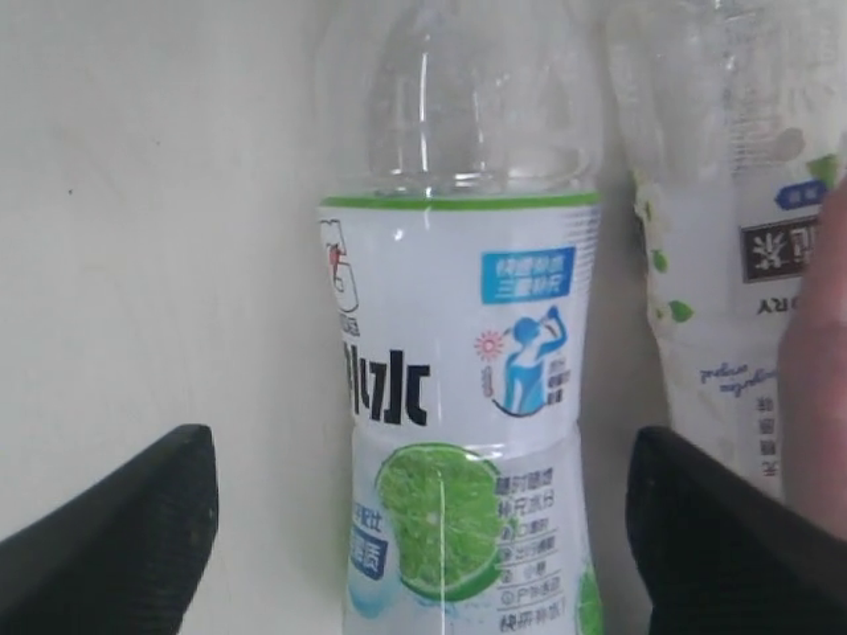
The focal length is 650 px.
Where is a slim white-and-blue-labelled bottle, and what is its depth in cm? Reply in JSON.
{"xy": [459, 105], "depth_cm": 13.8}
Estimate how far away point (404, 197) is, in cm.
13.6
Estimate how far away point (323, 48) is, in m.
0.180
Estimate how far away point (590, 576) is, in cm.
16.7
